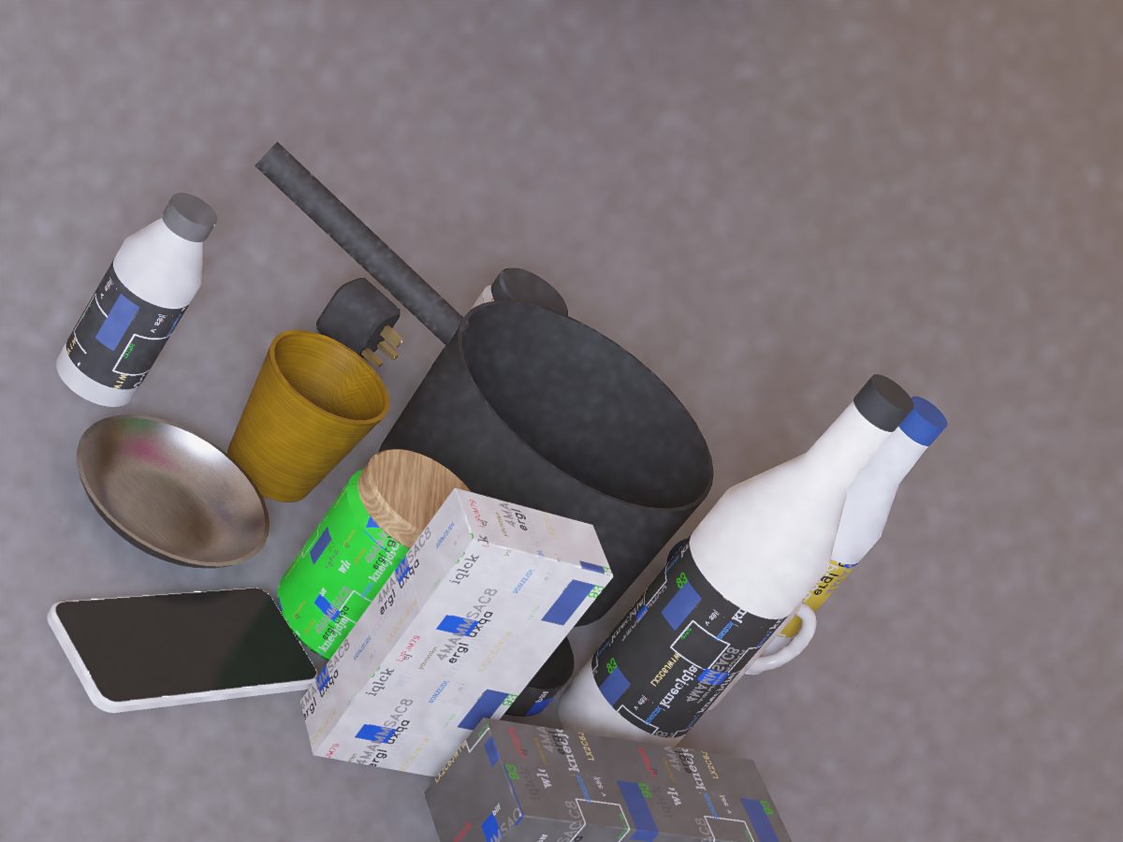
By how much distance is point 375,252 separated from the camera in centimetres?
137.7

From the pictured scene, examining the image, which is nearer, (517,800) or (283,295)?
(517,800)

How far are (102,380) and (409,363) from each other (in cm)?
30.6

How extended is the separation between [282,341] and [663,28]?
1.200 metres

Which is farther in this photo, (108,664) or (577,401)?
(577,401)

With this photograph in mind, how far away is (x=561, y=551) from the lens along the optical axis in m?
1.131

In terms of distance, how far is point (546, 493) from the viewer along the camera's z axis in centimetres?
132.6

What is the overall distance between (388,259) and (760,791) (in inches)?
16.38

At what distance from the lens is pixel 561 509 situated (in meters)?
1.330

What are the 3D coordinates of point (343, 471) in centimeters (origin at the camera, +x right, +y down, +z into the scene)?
(-14.4, 3.4, 139.9)

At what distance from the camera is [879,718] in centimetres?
154.4

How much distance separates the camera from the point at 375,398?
1341 millimetres

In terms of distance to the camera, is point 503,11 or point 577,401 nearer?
point 577,401

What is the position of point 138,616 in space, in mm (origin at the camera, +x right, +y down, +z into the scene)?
(-233, 108, 1169)

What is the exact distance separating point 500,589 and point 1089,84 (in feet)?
8.098

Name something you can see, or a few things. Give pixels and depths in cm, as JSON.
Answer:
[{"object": "pot", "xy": [540, 399], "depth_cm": 151.6}, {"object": "phone", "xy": [180, 647], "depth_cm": 116.9}]

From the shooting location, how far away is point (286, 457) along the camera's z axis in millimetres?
1307

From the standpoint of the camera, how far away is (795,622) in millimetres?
1464
